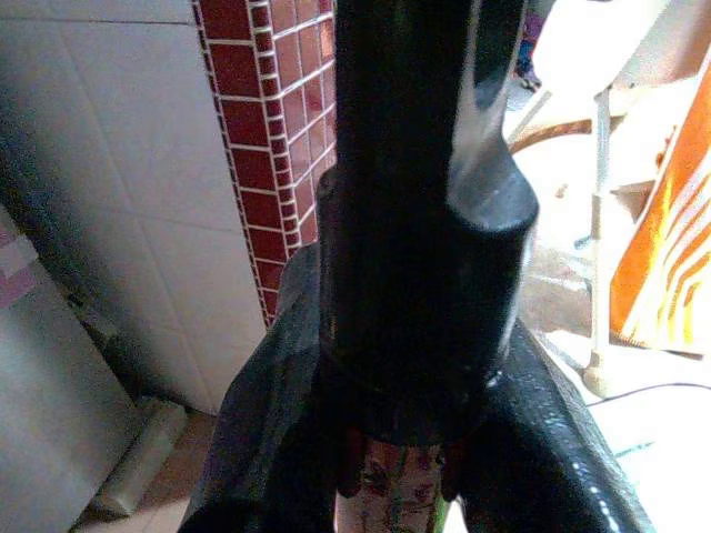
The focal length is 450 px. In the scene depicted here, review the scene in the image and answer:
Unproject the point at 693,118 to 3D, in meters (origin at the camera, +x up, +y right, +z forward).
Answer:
(0.242, 0.550, 0.747)

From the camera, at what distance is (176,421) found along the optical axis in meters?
0.854

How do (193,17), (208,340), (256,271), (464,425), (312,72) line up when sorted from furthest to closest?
(208,340), (256,271), (312,72), (193,17), (464,425)

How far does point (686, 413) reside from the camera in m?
0.869

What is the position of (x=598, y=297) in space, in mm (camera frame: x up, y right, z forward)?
(-64, 461, 880)

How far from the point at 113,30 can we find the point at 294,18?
6.98 inches

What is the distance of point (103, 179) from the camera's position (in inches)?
22.52

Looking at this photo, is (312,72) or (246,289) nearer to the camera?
(312,72)

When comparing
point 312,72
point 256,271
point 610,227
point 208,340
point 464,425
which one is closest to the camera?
point 464,425

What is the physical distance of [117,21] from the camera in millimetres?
429

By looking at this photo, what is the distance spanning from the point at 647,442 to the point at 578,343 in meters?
0.234

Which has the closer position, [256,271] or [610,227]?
[256,271]

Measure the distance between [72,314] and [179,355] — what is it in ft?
0.690

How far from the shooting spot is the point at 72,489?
0.688 m

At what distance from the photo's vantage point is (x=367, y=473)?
69 millimetres

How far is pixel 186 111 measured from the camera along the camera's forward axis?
46.1cm

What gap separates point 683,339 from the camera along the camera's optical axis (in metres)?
0.967

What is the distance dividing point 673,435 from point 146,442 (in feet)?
3.173

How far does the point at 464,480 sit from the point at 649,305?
3.480ft

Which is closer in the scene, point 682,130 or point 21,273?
point 21,273

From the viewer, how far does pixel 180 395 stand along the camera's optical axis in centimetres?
89.2

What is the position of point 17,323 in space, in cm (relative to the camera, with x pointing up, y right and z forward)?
(-7.3, -42.5, 55.0)
